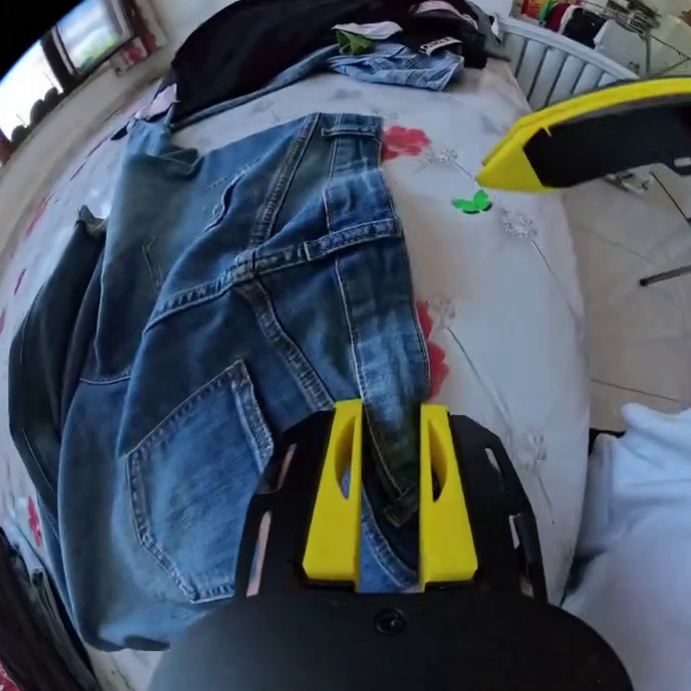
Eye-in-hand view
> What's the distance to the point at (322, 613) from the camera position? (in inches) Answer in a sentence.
From where the picture was taken, the point at (322, 613) is about 1.5 inches away.
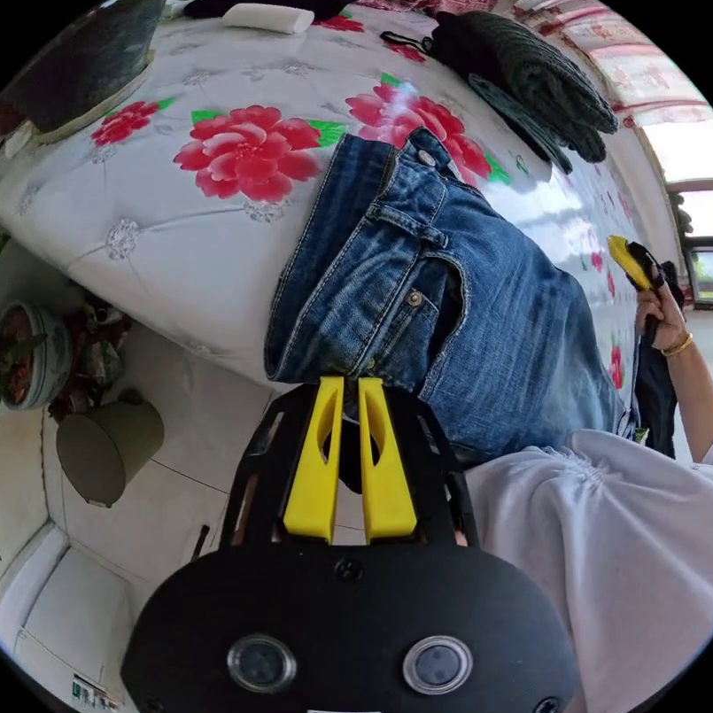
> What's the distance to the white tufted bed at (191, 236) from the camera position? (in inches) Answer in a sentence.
From where the picture was taken, the white tufted bed at (191, 236) is about 6.2 inches away.
